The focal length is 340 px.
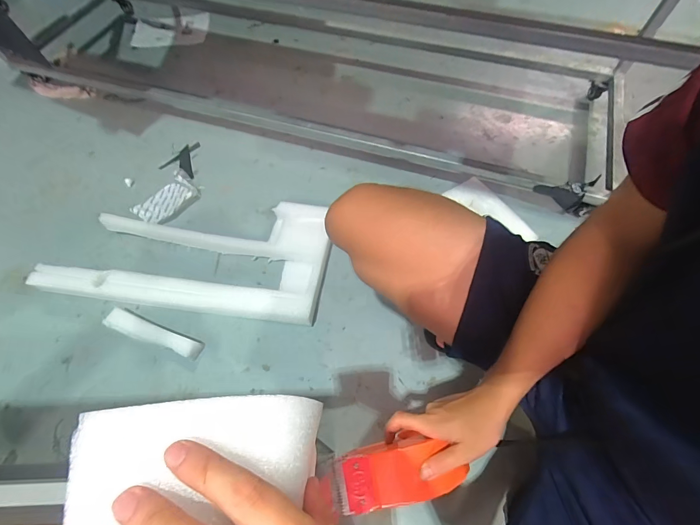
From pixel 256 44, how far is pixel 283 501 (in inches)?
64.47

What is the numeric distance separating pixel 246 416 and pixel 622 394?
12.26 inches

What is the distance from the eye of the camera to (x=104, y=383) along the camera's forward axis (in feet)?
2.415

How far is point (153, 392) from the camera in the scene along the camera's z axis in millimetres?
727

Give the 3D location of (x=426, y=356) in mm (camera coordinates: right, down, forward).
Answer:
(174, 213, 763)

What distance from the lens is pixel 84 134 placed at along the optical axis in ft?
3.597

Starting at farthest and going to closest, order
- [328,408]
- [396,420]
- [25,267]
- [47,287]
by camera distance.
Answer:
[25,267] → [47,287] → [328,408] → [396,420]

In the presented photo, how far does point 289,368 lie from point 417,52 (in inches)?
45.94

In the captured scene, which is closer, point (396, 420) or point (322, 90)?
point (396, 420)

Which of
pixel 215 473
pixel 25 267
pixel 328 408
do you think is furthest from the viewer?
pixel 25 267

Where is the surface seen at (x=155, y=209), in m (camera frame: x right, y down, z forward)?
(-0.543, -0.149, 0.943)

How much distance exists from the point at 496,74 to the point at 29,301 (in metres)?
1.555

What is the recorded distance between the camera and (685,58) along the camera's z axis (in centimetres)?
63.9

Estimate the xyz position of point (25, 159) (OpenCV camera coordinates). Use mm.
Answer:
(-988, -313, 1029)

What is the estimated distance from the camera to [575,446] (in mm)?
387

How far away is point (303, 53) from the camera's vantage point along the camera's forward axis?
1359 millimetres

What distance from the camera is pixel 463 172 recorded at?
0.922m

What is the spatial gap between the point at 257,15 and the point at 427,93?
766mm

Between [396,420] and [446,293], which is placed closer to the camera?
[396,420]

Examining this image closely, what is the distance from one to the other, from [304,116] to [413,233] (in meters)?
0.887

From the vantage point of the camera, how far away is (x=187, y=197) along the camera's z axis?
0.957m

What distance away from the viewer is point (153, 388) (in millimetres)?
730

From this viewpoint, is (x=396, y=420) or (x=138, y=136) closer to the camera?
(x=396, y=420)
